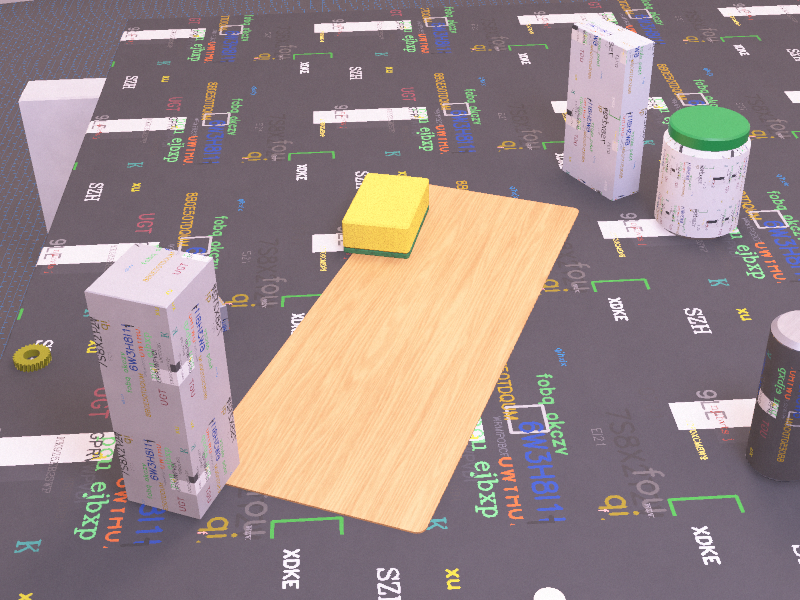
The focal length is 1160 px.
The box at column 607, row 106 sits 1240 mm from the camera.
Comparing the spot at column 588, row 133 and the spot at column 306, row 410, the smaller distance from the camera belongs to the spot at column 306, row 410.
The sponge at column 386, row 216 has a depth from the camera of 1189 mm.
